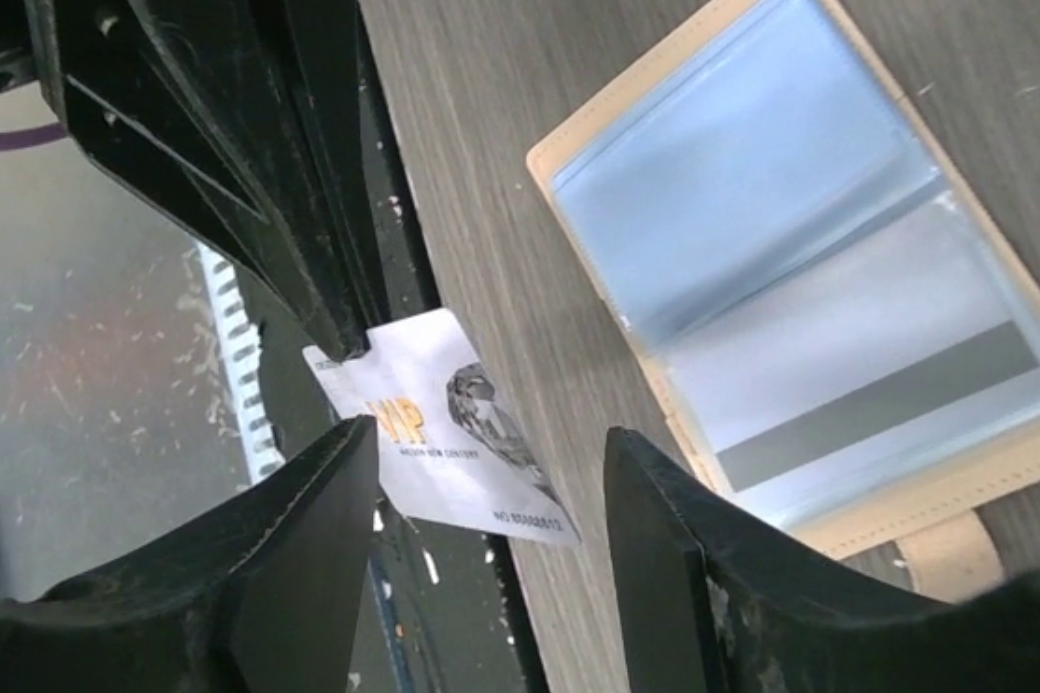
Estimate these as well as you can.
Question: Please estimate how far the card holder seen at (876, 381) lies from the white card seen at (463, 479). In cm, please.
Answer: 11.5 centimeters

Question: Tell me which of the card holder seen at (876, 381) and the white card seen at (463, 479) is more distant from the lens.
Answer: The card holder

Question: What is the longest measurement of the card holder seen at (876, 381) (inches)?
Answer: 6.3 inches

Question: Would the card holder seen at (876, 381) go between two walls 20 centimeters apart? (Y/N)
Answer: Y

